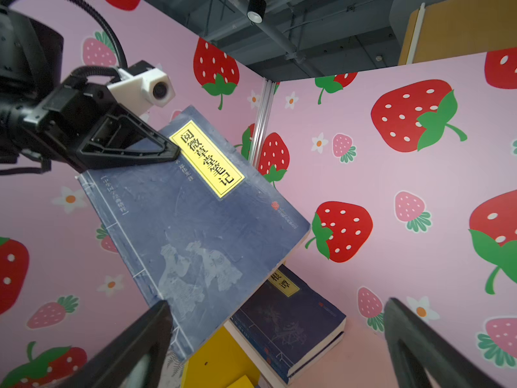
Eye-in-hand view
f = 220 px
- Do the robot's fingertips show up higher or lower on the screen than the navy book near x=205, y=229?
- Lower
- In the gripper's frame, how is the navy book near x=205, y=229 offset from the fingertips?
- 6.1 centimetres to the left, 2.7 centimetres down, 9.4 centimetres forward
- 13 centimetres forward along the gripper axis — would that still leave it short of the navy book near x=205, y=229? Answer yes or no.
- No
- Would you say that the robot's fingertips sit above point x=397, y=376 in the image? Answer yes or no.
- Yes
